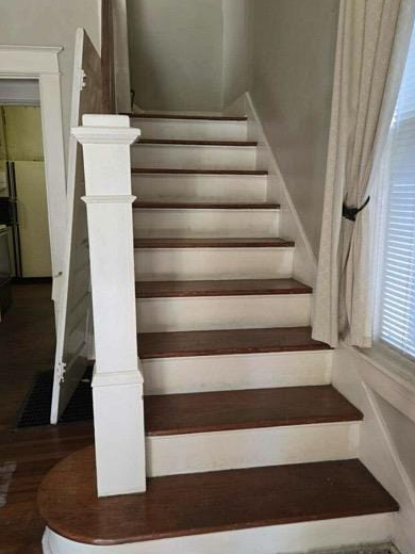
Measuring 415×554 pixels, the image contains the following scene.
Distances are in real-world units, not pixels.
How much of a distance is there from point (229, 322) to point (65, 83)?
1920 millimetres

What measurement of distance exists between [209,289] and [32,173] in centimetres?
493

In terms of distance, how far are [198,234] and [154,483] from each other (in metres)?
1.35

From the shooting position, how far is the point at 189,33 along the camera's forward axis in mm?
4205

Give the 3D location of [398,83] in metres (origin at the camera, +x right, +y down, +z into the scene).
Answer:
(0.61, -0.61, 1.33)

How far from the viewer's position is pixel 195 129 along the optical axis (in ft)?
9.94

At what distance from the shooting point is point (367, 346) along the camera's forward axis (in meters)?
1.56

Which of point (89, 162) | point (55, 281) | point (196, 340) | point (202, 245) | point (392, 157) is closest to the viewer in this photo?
point (89, 162)

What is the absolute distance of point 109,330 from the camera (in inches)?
53.3

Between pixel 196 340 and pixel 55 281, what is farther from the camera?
pixel 55 281

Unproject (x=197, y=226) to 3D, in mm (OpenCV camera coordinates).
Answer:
(-59, -292, 2408)

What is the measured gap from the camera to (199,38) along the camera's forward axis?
4.23 meters

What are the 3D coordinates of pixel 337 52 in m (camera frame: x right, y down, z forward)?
(0.48, -0.82, 1.53)

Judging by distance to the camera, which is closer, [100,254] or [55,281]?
[100,254]

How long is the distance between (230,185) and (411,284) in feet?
4.86

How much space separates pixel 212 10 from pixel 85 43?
289 cm

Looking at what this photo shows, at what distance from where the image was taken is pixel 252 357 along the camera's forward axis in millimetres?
1768

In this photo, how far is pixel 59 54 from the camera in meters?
2.66

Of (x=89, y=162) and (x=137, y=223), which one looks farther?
(x=137, y=223)

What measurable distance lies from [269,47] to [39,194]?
433 centimetres

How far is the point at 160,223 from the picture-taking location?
7.76ft

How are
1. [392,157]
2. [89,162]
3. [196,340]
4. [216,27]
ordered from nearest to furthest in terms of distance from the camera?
[89,162]
[392,157]
[196,340]
[216,27]

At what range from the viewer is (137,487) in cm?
148
